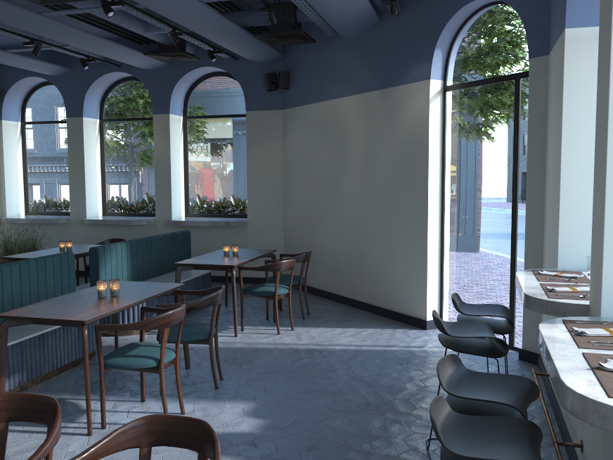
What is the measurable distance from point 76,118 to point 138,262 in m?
4.28

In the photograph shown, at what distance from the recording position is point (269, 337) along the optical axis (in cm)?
648

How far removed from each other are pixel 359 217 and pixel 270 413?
381cm

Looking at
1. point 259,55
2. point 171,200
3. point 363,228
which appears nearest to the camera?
point 363,228

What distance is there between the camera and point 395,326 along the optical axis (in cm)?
695

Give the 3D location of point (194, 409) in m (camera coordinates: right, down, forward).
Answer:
(-0.81, 1.30, 4.50)

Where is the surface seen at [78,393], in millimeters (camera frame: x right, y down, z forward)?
(-1775, 1272, 4826)

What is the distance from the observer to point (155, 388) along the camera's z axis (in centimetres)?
493

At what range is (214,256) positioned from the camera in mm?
7226

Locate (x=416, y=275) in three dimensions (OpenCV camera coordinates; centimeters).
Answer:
(122, 50, 691)

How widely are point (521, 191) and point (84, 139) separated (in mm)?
7387

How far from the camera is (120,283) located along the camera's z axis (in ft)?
17.7

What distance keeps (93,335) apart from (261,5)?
4.81m

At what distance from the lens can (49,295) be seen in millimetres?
5715

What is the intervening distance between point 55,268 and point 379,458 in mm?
3612

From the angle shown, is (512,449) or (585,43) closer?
(512,449)

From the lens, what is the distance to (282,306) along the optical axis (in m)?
8.07

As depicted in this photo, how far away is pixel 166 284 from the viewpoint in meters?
5.34

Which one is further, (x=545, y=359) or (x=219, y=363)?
(x=219, y=363)

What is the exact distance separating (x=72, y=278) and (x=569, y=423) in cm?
453

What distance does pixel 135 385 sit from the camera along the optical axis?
16.5ft

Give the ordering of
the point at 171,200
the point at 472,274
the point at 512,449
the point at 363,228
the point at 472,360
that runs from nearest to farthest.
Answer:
the point at 512,449 < the point at 472,360 < the point at 472,274 < the point at 363,228 < the point at 171,200

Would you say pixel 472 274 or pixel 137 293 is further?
pixel 472 274
